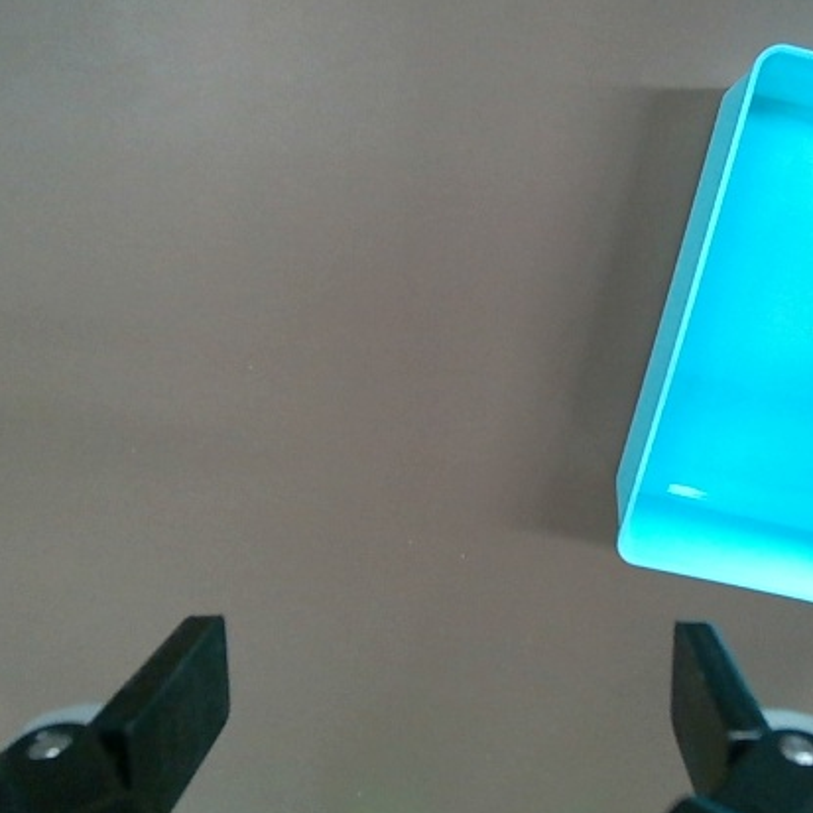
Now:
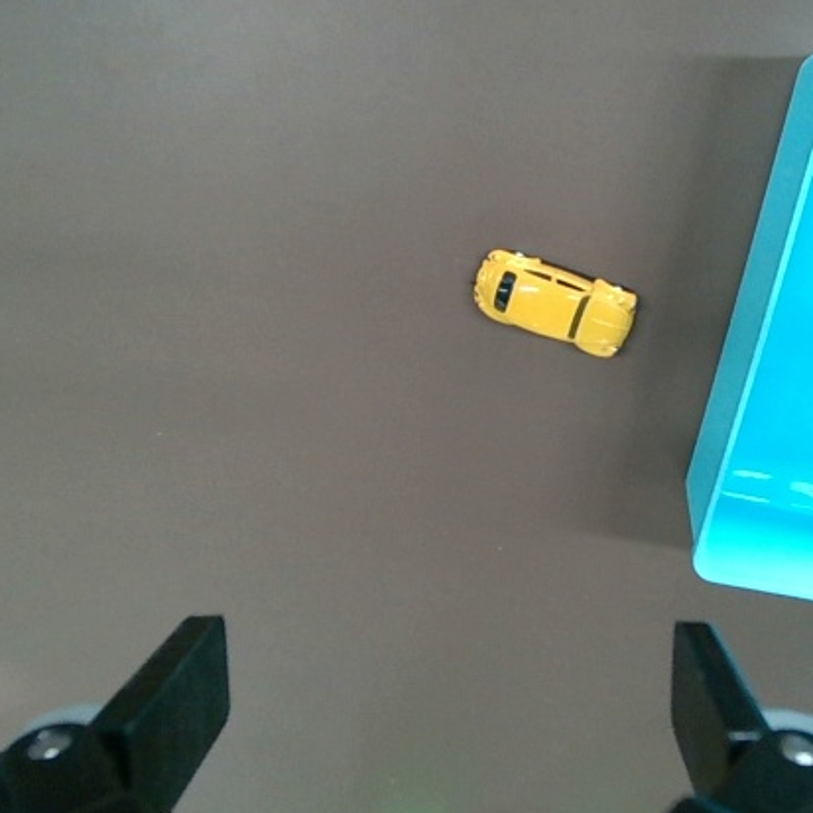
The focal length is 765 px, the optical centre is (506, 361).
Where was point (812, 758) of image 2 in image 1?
on the gripper
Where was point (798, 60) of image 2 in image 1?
[721, 91]
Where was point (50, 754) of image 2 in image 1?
on the gripper
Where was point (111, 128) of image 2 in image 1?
[92, 158]
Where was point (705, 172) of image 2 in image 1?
[646, 197]
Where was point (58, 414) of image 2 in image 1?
[32, 431]
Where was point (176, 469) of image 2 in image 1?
[148, 483]
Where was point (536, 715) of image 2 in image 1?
[499, 720]
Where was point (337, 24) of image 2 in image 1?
[307, 63]
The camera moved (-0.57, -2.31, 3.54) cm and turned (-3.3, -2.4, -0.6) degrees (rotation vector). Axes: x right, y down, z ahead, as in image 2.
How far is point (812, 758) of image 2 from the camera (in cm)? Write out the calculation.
Same point in image 1: it moves with the camera, so can't triangulate
Estimated depth ≈ 10.1 cm
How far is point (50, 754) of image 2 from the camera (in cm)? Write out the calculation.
Same point in image 1: it moves with the camera, so can't triangulate
Estimated depth ≈ 10.3 cm
